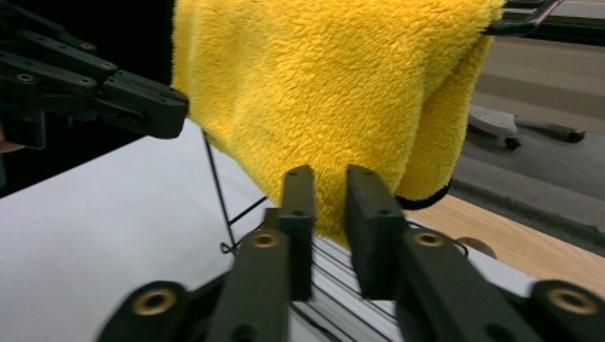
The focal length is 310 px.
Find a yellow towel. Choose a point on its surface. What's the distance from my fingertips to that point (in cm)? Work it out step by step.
Where the fingertips would meet: pixel (326, 188), depth ≈ 11.2 cm
Yellow towel: pixel (326, 83), depth ≈ 11.1 cm
Forward = object depth − fingertip depth = 11.1 − 11.2 = -0.1 cm
Right of the fingertips ≈ 0.0 cm
Down from the fingertips ≈ -3.8 cm
Total distance = √(forward² + right² + down²) = √((-0.1)² + 0.0² + (-3.8)²) = 3.8 cm
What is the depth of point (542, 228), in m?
1.165
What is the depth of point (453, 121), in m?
0.124
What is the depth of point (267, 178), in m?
0.131
